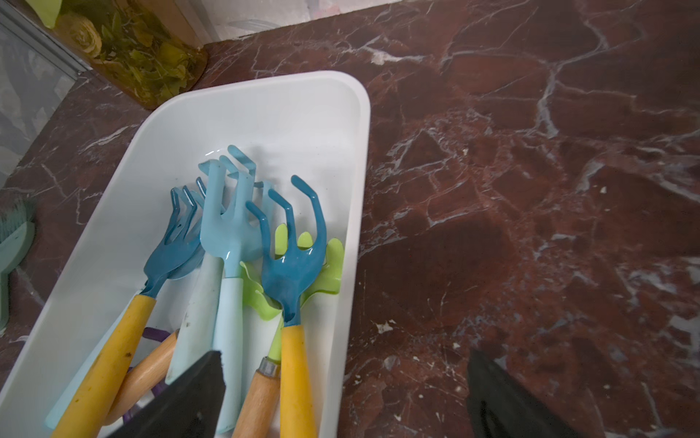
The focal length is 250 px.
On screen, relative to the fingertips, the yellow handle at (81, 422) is lower.
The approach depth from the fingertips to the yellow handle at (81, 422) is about 29 mm.
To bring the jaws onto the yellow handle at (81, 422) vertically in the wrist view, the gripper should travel 104 mm down.
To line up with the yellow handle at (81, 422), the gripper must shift left.
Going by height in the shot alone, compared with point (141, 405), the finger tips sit higher.
